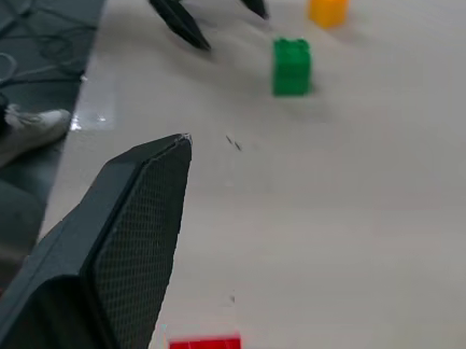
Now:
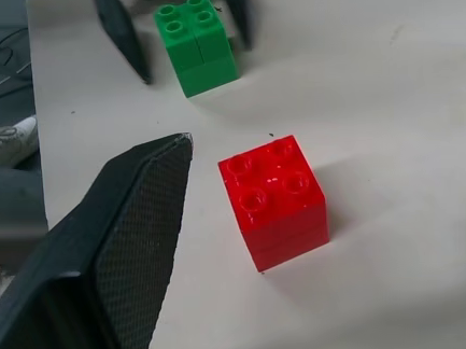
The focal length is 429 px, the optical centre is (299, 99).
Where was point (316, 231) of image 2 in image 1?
out of view
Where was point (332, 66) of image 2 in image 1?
[312, 244]
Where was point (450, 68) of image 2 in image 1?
[413, 288]
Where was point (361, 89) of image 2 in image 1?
[327, 281]
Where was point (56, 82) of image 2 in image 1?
[80, 168]
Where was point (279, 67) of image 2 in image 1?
[267, 227]
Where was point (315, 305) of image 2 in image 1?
out of view
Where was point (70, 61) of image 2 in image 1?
[99, 151]
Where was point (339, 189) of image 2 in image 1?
out of view
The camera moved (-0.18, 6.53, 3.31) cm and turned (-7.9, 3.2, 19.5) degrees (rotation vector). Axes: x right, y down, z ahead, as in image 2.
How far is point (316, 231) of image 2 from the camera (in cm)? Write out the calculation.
In image 1: out of view, so can't triangulate
Depth by eye ≈ 15.4 cm
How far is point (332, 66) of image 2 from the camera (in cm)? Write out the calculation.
In image 1: (312, 244)
Lens distortion: small
With the camera's turn undone = (312, 244) rotated by (7.9, -3.2, -19.5) degrees = (325, 173)
Disparity in y = 173 − 66 = 107 px
Pixels from centre = 173 − 99 = 74 px
Depth = (focal length × move down − pixels from centre × move ahead) / disparity = (429 × 6.53 − 74 × 3.31) / 107 = (2801.37 − 244.94) / 107 = 2556.43 / 107 = 23.9 cm
